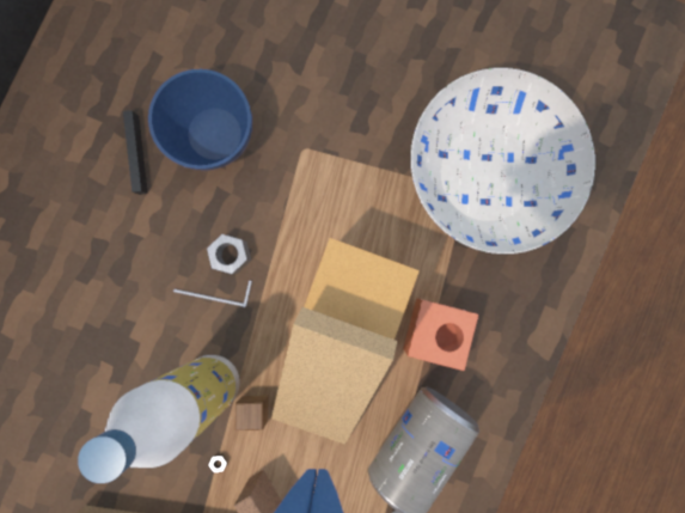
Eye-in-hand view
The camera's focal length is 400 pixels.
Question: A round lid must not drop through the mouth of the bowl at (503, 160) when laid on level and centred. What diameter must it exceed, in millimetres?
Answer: 193

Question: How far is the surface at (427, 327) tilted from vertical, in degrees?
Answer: 90

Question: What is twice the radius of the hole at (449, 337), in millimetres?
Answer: 31

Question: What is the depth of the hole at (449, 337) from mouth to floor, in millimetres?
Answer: 34

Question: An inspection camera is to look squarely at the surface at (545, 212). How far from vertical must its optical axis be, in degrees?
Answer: 45

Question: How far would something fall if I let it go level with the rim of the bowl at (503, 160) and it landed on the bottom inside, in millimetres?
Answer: 51

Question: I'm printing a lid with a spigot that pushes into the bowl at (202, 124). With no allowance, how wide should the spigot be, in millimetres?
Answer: 98

